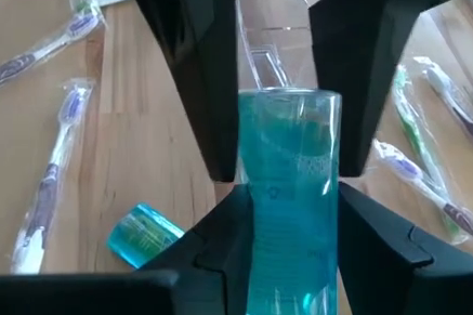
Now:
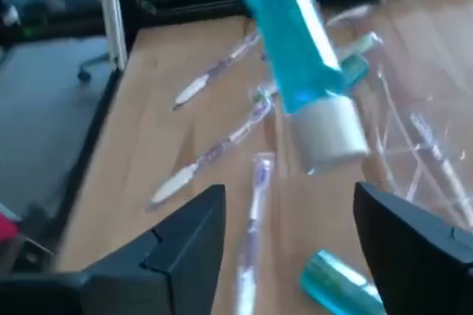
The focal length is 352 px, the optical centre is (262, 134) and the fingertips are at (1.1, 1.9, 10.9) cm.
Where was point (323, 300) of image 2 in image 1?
[135, 263]
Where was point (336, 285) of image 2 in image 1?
[154, 245]
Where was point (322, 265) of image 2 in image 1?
[140, 221]
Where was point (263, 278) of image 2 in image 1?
[59, 242]
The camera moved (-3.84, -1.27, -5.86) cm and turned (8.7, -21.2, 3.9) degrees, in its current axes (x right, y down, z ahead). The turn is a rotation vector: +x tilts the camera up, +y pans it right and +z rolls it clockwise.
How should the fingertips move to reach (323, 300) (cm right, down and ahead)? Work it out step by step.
Match in image 1: (135, 263)
Lens distortion: small
Corrected for the turn = (135, 263) rotated by (-8.7, 21.2, -3.9) degrees = (277, 323)
Parallax in x = 277 - 323 = -46 px
Pixels from centre = 277 - 262 = 15 px
Depth = (focal length · move right - pixels from centre · move ahead) / parallax = (352 · (-3.84) - 15 · (-5.86)) / (-46) = (-1351.68 - (-87.9)) / (-46) = -1263.78 / (-46) = 27.5 cm
Right of the camera = (x - centre x) · depth / focal length = (323 - 262) · 27.5 / 352 = 4.8 cm
Down from the camera = (y - centre y) · depth / focal length = (300 - 134) · 27.5 / 352 = 13.0 cm
Offset = (right, down, depth) - fingertips = (4.8, 13.0, 27.5) - (1.1, 1.9, 10.9) = (3.7, 11.1, 16.6) cm
Between the fingers? no
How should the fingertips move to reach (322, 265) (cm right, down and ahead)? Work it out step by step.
Match in image 1: (140, 221)
Lens distortion: small
Corrected for the turn = (140, 221) rotated by (-8.7, 21.2, -3.9) degrees = (280, 278)
Parallax in x = 280 - 322 = -42 px
Pixels from centre = 280 - 262 = 18 px
Depth = (focal length · move right - pixels from centre · move ahead) / parallax = (352 · (-3.84) - 18 · (-5.86)) / (-42) = (-1351.68 - (-105.48)) / (-42) = -1246.2 / (-42) = 29.7 cm
Right of the camera = (x - centre x) · depth / focal length = (322 - 262) · 29.7 / 352 = 5.1 cm
Down from the camera = (y - centre y) · depth / focal length = (265 - 134) · 29.7 / 352 = 11.1 cm
Offset = (right, down, depth) - fingertips = (5.1, 11.1, 29.7) - (1.1, 1.9, 10.9) = (4.0, 9.2, 18.8) cm
Between the fingers? no
